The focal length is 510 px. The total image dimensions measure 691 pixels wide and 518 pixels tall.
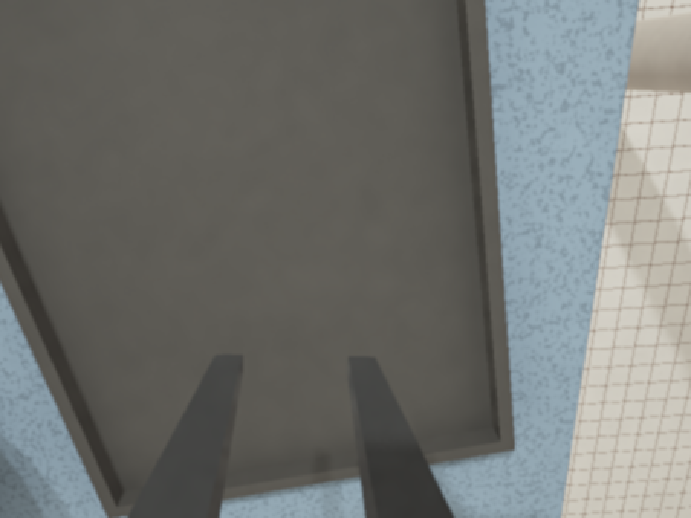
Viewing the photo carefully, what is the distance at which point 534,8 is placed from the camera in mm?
220

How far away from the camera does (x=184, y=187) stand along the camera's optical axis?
0.227 meters

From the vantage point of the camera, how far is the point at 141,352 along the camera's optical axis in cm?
25.3

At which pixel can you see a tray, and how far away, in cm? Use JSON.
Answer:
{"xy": [220, 164], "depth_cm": 22.5}

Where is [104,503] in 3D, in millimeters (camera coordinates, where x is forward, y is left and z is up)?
(269, 133, -135)

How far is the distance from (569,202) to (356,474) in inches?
6.93

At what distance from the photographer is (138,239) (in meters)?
0.233

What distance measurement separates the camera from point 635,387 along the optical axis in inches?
49.36

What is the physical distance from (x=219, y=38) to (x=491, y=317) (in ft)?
0.572

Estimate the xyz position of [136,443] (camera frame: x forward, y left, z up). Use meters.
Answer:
(0.271, 0.116, -0.102)

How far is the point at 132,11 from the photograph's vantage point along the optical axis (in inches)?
7.94

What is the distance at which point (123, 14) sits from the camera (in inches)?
7.94

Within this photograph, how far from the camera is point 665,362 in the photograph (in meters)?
1.237

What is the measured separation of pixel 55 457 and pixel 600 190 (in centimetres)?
31.7
